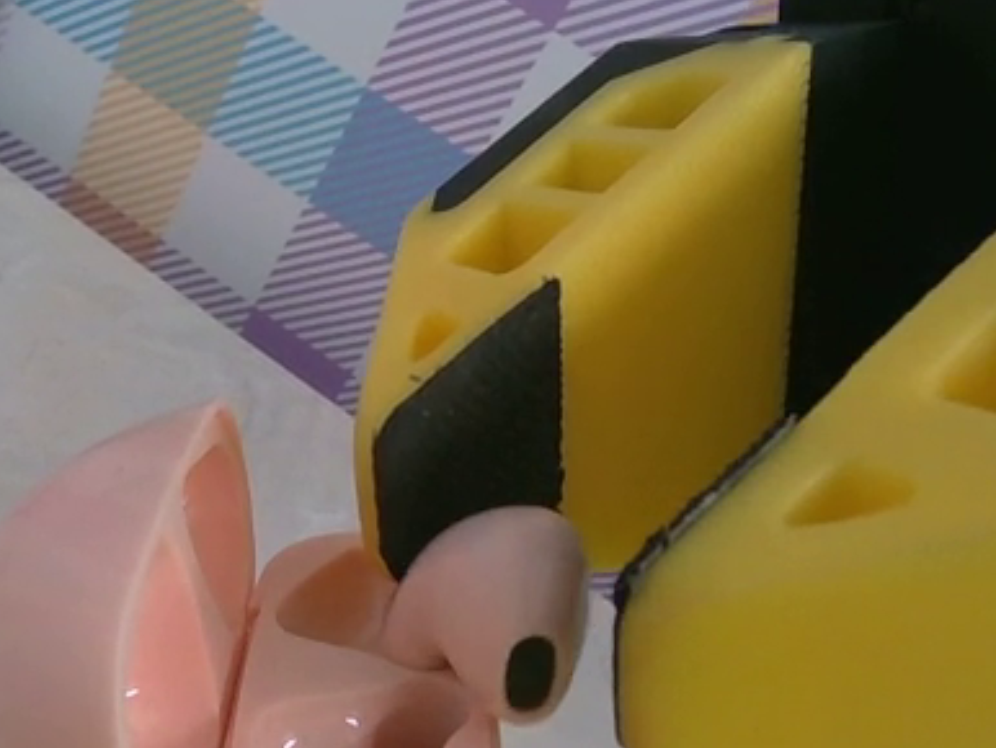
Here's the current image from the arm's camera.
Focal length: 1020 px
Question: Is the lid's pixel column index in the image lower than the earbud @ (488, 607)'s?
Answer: yes

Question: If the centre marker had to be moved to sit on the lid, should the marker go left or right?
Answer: left

